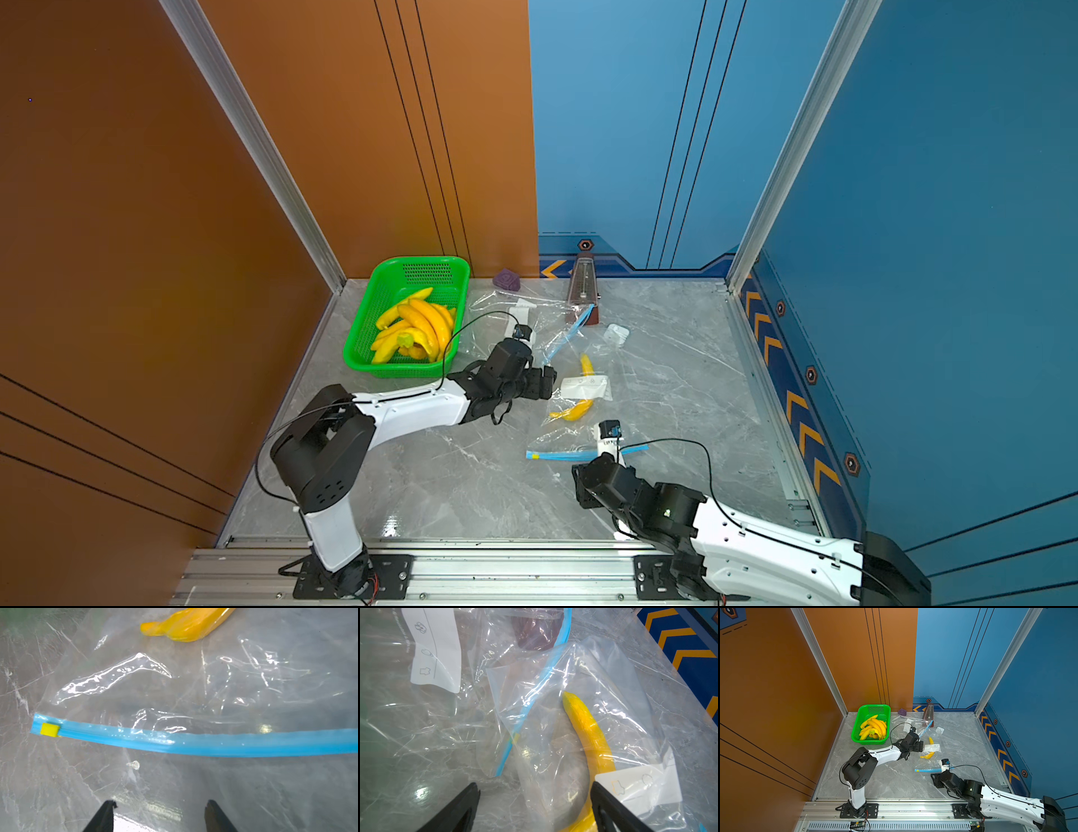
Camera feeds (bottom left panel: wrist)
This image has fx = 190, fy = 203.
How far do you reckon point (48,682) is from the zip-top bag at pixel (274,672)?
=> I get 27 centimeters.
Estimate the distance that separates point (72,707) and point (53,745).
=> roughly 5 centimeters
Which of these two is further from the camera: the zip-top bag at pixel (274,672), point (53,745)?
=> Point (53,745) is further away.
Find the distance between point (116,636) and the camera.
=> Close to 22 centimeters.
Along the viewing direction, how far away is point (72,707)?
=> I'd estimate 21 centimeters.
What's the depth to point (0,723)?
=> Looks like 24 centimeters.
